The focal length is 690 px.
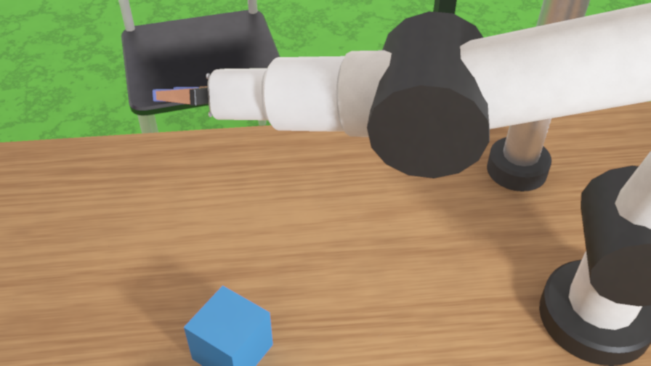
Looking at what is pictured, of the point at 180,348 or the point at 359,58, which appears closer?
the point at 359,58

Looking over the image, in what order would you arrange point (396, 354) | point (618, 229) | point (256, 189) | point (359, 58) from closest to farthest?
1. point (359, 58)
2. point (618, 229)
3. point (396, 354)
4. point (256, 189)

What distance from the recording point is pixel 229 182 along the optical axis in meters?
0.95

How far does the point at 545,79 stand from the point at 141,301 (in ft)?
1.73

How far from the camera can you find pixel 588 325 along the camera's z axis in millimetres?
745

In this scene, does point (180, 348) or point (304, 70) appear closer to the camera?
point (304, 70)

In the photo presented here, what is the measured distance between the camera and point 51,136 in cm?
243.7

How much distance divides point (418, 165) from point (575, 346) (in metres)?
0.33

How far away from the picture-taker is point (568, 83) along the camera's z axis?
1.691 feet

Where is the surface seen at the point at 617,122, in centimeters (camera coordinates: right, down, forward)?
(44.1, -9.2, 103.9)

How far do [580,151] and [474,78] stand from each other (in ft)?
1.74

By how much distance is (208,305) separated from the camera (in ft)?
2.39

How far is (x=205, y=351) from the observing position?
71.6 centimetres

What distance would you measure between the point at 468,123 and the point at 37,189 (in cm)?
65.3

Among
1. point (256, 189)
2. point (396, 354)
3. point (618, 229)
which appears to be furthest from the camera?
point (256, 189)

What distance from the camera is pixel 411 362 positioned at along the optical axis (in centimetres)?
75.2

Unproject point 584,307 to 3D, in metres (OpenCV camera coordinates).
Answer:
(0.280, 0.134, 0.741)

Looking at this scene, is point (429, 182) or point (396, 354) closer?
point (396, 354)

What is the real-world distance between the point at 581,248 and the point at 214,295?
46.1 centimetres

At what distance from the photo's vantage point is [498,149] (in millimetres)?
943

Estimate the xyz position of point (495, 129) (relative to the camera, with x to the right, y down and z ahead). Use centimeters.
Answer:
(25.5, -8.0, 102.6)

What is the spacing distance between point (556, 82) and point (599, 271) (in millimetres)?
231

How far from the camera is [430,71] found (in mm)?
518
